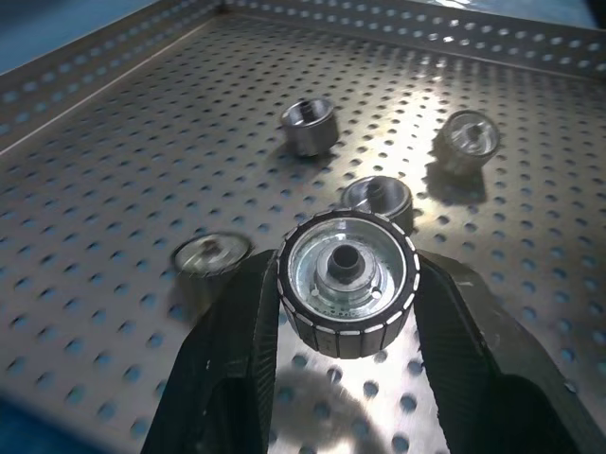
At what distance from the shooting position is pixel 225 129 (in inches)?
10.85

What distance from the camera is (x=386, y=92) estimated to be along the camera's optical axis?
12.34 inches

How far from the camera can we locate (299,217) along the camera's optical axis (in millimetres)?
217

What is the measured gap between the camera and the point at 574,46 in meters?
0.338

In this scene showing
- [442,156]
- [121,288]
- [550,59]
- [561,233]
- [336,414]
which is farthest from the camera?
[550,59]

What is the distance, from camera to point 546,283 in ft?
0.617

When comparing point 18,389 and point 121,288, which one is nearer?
point 18,389

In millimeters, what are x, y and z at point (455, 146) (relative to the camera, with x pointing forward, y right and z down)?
(237, 98, -54)

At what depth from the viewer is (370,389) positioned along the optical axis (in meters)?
0.151

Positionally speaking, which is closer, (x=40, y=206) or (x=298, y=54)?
(x=40, y=206)

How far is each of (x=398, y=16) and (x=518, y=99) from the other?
160 millimetres

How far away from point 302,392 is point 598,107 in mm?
335

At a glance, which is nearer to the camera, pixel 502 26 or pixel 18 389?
pixel 18 389

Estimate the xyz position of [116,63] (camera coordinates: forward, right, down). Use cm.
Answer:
(32.4, -16.4, -14.7)

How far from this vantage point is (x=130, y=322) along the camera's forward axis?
0.169 m

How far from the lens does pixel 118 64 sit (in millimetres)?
324

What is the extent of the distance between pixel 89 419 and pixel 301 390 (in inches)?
3.25

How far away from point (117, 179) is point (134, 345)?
0.121 meters

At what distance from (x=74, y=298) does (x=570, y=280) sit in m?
0.249

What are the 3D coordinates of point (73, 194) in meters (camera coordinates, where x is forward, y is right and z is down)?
(0.228, -0.143, -0.022)

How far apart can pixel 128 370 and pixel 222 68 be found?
28.0cm

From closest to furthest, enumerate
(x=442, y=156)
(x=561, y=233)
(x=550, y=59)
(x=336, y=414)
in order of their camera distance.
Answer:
(x=336, y=414), (x=561, y=233), (x=442, y=156), (x=550, y=59)

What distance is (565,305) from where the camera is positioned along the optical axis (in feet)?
0.590
